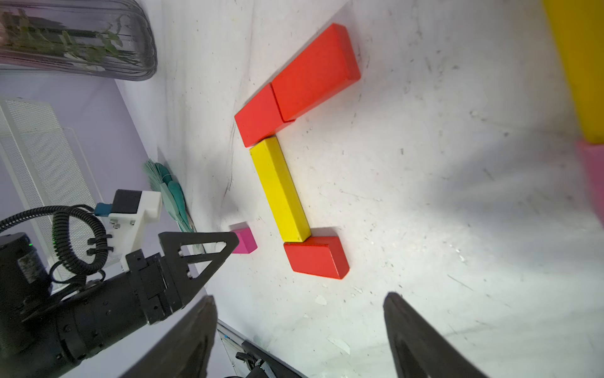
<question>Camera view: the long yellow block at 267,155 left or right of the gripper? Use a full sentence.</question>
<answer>To center on the long yellow block at 267,155, the arm must translate left.</answer>
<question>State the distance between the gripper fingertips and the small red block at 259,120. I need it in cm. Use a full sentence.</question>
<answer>Measured from the fingertips, the small red block at 259,120 is 13 cm away.</answer>
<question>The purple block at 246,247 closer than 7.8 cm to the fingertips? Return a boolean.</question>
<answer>False</answer>
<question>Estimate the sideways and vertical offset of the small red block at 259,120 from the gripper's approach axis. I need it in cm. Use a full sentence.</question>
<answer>The in-plane displacement from the gripper axis to the small red block at 259,120 amounts to 3 cm to the left and 5 cm up.</answer>
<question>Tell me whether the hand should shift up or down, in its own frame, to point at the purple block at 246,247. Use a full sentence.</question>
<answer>To aim directly at the purple block at 246,247, the end effector must shift, in its own frame, down.</answer>
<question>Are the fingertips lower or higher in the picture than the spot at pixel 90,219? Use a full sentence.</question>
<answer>The fingertips are lower in the picture.</answer>
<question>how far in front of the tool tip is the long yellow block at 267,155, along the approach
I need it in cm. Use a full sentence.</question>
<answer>Looking down the gripper's axis, the fingertips are behind the long yellow block at 267,155 by 11 cm.</answer>
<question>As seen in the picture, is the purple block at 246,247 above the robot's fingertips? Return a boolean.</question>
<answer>True.</answer>
